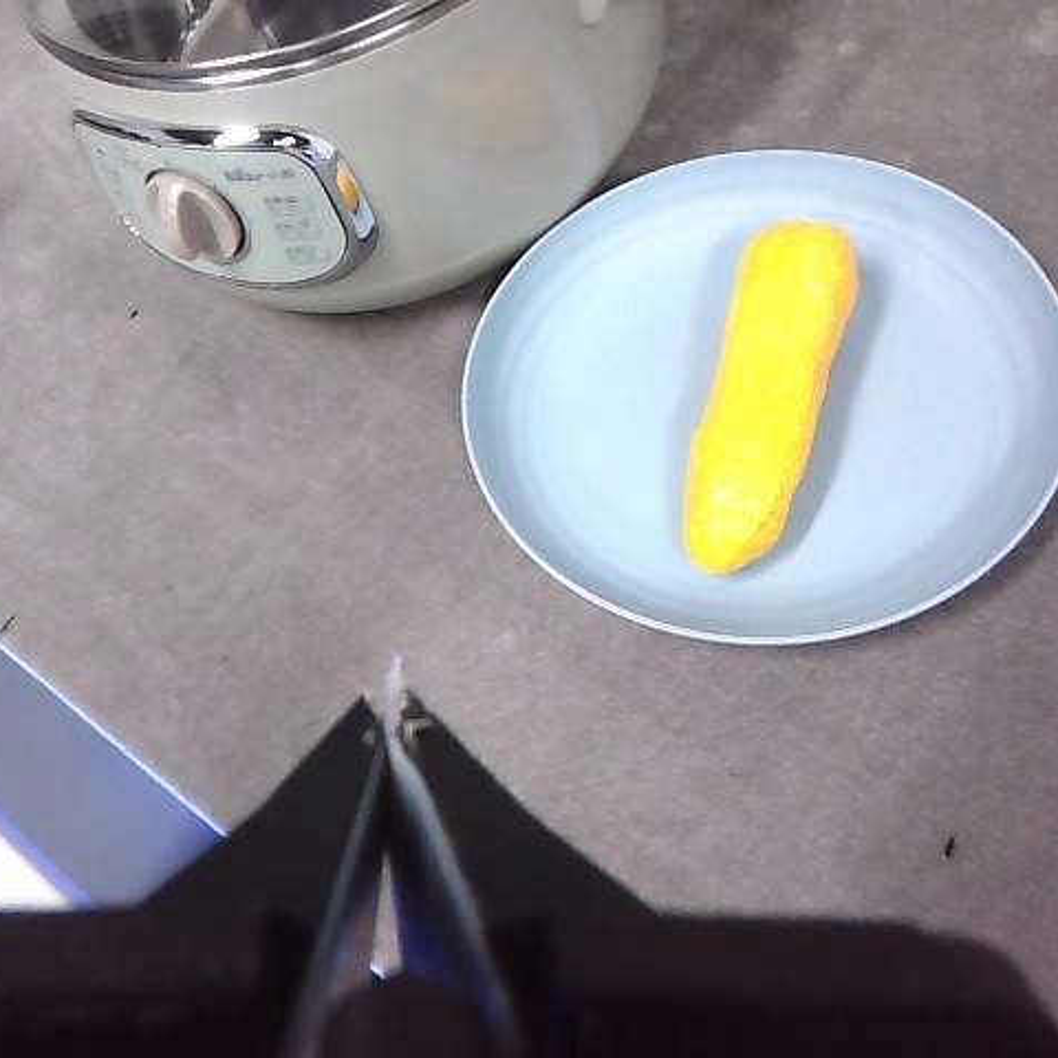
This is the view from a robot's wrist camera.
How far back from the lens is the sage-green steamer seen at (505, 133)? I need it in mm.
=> Close to 346 millimeters.
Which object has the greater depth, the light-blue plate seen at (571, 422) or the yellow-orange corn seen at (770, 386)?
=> The light-blue plate, by depth.
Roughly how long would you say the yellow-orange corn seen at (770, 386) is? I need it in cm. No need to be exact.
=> Maybe 13 centimeters.
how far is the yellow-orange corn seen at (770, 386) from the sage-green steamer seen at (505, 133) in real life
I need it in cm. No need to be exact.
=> The distance is about 13 centimeters.
